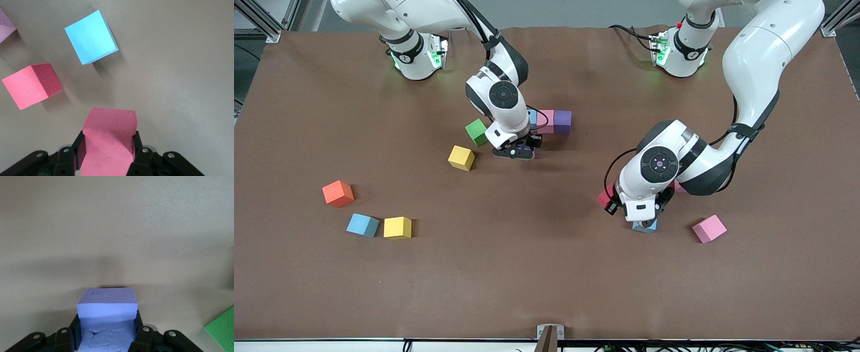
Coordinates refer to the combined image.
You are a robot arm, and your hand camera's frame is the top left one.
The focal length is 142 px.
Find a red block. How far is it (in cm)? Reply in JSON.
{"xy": [31, 86], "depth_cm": 23.7}
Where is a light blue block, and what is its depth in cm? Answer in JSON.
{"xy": [92, 37], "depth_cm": 21.1}
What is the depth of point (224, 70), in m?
0.268
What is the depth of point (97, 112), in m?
0.175
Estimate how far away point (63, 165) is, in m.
0.090
